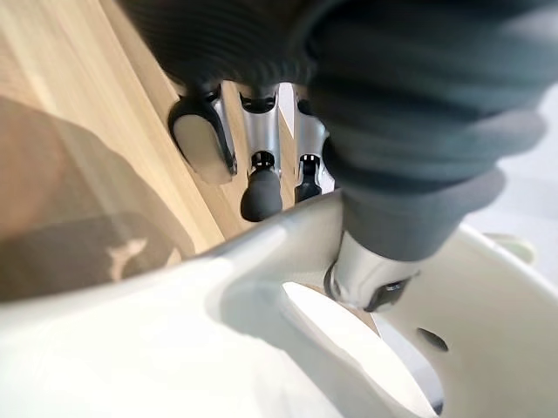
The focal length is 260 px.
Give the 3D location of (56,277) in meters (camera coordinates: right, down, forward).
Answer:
(-0.062, 0.016, 0.070)

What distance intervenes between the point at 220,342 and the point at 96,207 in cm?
6.1

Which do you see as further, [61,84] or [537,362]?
[61,84]

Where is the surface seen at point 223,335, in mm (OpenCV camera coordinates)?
(-16, 29, 65)

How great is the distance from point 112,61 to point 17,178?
78mm

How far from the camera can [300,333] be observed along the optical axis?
0.082 metres

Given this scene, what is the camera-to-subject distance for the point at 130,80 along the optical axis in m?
0.126

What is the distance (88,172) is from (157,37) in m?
0.051

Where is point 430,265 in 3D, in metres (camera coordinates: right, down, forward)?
(0.039, 0.013, 0.072)

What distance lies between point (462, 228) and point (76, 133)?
117 millimetres

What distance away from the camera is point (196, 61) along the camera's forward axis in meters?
0.069

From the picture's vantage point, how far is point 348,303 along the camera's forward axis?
93mm

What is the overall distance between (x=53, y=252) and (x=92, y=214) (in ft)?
0.055

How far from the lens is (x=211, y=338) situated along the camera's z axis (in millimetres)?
63

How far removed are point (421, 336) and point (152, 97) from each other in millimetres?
163

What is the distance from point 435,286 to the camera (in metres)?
0.075

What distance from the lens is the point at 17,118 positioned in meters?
0.071

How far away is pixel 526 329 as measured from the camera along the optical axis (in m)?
0.063

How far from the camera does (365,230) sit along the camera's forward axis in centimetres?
6.6

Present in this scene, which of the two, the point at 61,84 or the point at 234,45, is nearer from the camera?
the point at 234,45
